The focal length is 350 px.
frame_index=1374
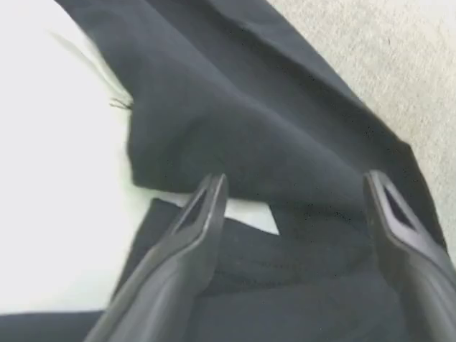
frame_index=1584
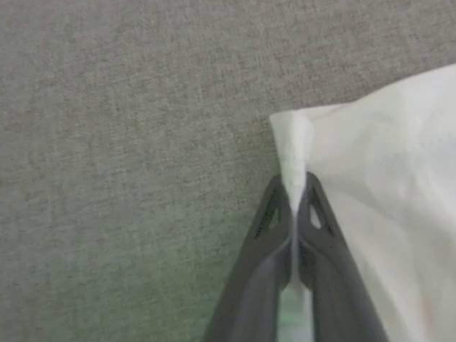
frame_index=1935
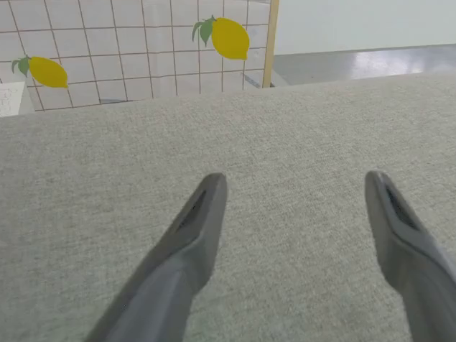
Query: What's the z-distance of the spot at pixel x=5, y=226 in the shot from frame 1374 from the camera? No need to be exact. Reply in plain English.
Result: Roughly 126 mm from the viewpoint.
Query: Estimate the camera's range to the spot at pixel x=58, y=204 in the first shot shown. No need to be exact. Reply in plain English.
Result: Depth: 132 mm.
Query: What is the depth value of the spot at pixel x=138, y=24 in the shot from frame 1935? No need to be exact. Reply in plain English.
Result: Depth: 635 mm.
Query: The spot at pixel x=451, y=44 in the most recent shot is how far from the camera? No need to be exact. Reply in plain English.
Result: Estimated at 1130 mm.
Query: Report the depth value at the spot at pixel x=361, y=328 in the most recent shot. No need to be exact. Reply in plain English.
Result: Looks like 114 mm.
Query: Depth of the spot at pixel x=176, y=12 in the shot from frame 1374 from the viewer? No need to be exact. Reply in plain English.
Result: Depth: 164 mm.
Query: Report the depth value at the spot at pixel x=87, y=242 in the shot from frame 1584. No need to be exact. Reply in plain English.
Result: It's 99 mm away.
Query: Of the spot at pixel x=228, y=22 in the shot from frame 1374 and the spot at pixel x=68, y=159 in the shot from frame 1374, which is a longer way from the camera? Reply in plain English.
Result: Probably the spot at pixel x=228, y=22 in the shot from frame 1374.
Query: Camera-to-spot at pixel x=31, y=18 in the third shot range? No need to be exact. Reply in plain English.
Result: Close to 588 mm.
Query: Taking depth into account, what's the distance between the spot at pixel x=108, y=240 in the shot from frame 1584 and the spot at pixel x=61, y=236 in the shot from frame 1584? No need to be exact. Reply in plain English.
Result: Around 13 mm.
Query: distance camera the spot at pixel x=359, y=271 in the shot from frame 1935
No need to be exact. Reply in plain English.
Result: I'd say 131 mm.
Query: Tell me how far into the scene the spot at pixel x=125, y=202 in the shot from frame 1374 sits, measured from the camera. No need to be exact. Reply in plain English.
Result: Roughly 131 mm from the viewpoint.
